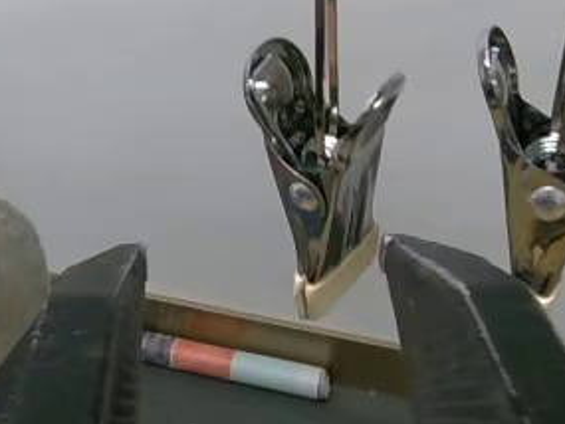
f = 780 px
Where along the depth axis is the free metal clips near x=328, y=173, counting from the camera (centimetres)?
14.8 centimetres
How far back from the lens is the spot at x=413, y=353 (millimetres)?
95 millimetres
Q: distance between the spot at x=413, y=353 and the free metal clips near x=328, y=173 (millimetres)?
59 millimetres
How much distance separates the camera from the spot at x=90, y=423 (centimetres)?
6.5 centimetres
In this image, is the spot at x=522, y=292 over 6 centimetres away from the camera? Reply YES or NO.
YES
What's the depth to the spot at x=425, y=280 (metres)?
0.093 metres
